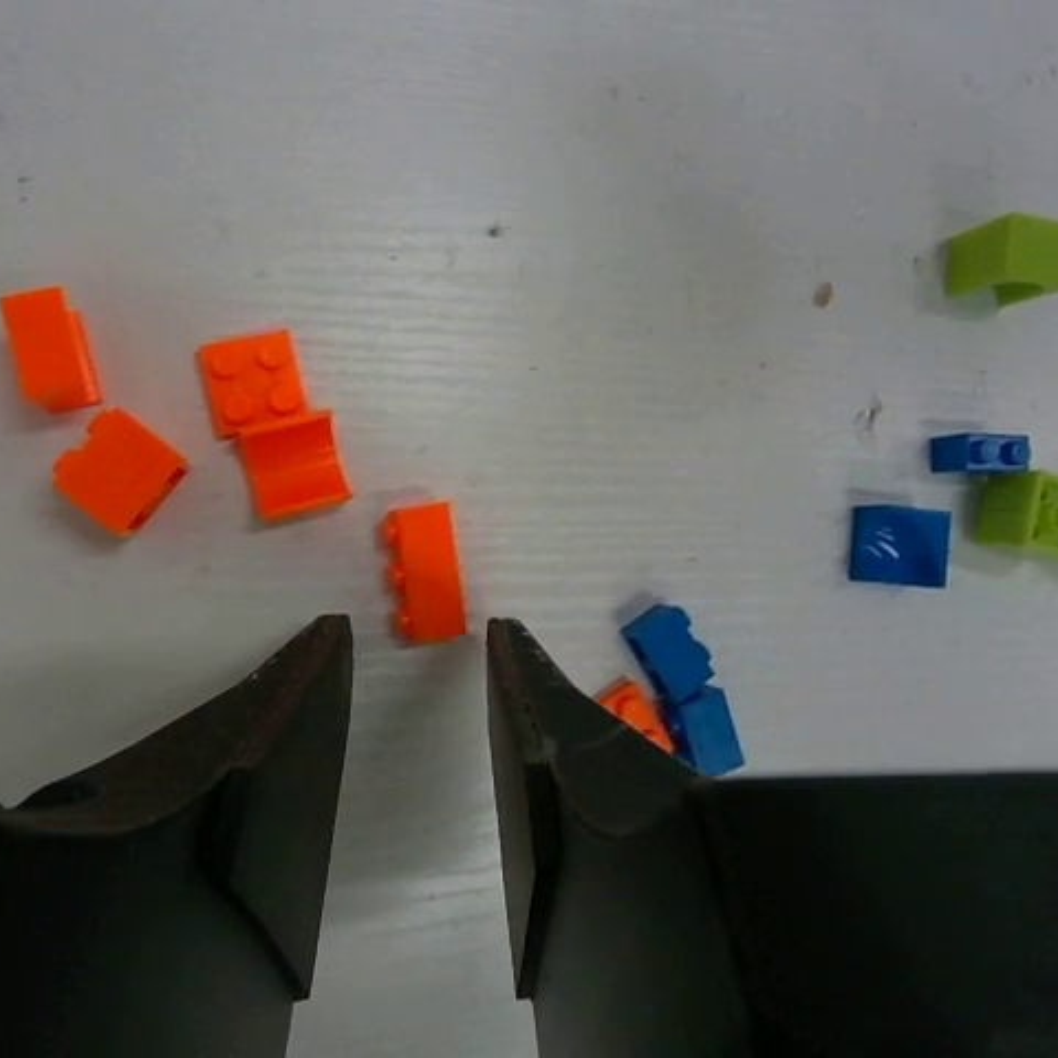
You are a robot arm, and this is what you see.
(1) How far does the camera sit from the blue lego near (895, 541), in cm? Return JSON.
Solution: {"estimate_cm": 17.5}
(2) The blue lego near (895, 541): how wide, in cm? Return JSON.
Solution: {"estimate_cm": 1.9}
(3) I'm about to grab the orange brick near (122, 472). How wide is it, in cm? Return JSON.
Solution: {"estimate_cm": 1.4}
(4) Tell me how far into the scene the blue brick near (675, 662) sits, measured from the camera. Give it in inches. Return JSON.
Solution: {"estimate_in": 6.4}
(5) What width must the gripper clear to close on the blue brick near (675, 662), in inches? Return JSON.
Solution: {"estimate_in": 0.4}
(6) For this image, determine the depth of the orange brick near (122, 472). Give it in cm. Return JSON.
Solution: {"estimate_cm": 13.2}
